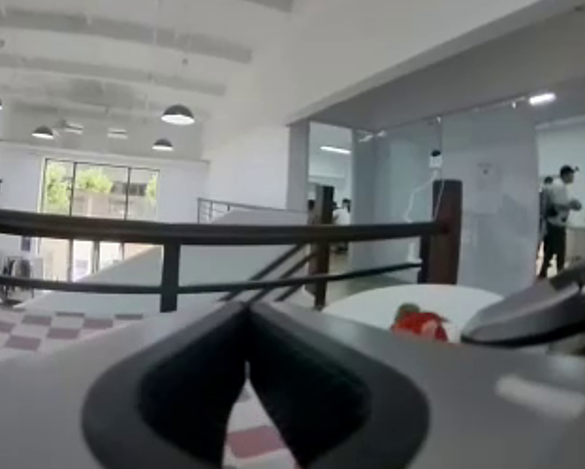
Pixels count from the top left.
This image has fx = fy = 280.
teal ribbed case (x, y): Not in view
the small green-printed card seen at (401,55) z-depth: Not visible
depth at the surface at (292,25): 3.00 m
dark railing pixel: (175,238)
